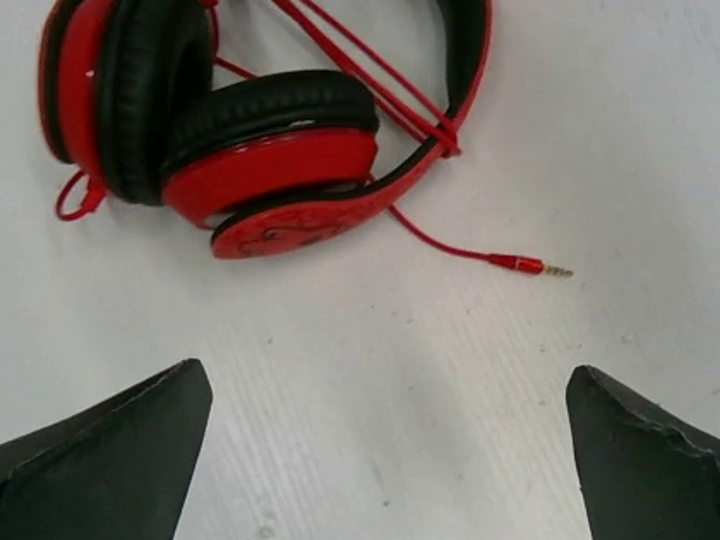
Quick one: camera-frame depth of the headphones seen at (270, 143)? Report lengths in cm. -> 23.9
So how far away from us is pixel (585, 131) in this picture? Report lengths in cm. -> 31.4
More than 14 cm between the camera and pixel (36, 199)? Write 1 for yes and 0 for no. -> 1
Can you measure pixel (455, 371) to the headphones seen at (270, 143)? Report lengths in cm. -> 13.3
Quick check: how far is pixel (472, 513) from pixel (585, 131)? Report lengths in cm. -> 18.5
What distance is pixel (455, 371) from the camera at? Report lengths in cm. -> 30.2
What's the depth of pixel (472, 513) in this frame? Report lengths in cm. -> 29.1
